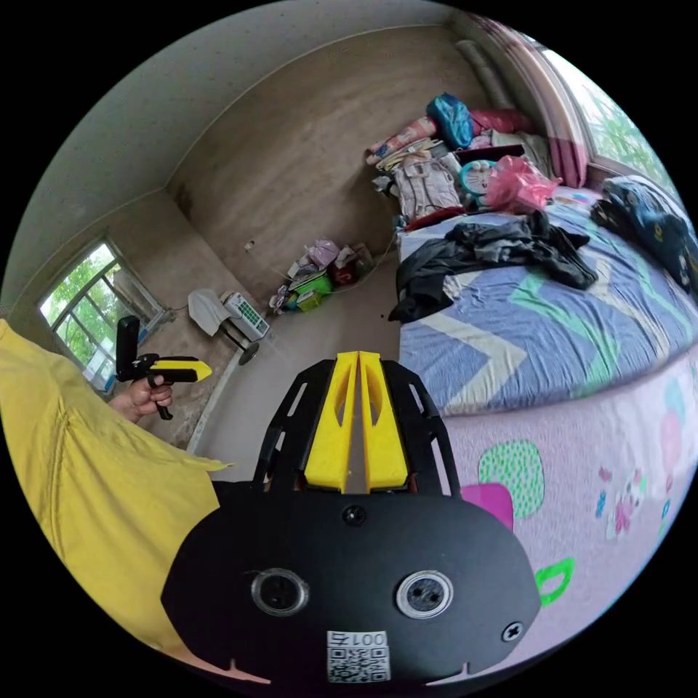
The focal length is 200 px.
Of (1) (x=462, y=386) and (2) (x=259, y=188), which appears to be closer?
(1) (x=462, y=386)

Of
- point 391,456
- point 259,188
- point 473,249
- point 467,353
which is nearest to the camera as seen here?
point 391,456

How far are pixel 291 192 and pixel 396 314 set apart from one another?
6.955ft

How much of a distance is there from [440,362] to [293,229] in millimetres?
2364

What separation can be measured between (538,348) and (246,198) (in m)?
2.706

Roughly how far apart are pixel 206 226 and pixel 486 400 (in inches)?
120.81

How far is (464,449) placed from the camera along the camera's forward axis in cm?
32.7

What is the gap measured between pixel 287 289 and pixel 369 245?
1159 millimetres

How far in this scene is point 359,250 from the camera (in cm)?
216.3

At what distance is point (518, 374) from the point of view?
12.38 inches

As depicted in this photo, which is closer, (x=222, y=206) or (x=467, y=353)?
(x=467, y=353)

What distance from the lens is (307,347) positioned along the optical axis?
1975mm

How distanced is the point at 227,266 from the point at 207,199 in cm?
93.1

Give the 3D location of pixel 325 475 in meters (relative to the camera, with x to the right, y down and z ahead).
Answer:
(-0.009, 0.038, 0.060)

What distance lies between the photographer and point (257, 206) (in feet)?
5.912

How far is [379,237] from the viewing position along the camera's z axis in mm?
2145

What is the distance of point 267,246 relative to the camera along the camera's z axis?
2185 millimetres

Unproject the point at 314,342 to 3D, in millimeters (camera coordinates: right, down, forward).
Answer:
(-368, -141, 1977)

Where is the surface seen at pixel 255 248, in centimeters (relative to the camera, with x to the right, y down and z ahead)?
(-119.3, -133.0, 218.9)

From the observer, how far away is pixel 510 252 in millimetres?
455

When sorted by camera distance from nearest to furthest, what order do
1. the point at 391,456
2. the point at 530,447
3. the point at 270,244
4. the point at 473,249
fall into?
the point at 391,456, the point at 530,447, the point at 473,249, the point at 270,244

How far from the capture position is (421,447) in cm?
6.7

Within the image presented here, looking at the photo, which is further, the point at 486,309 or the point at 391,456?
the point at 486,309
